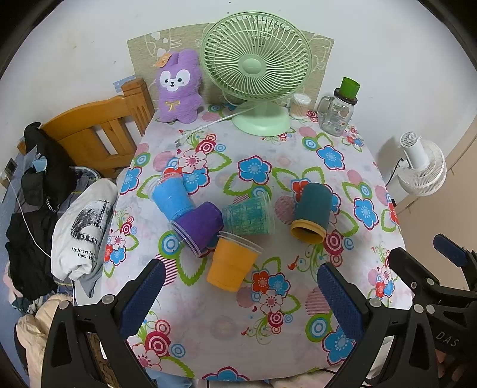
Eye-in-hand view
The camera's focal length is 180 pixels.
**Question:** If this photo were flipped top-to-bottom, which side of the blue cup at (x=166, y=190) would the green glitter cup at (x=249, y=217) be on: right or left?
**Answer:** Right

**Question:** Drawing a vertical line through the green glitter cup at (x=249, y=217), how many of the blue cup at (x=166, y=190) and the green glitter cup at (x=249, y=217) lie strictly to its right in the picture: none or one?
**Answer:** None

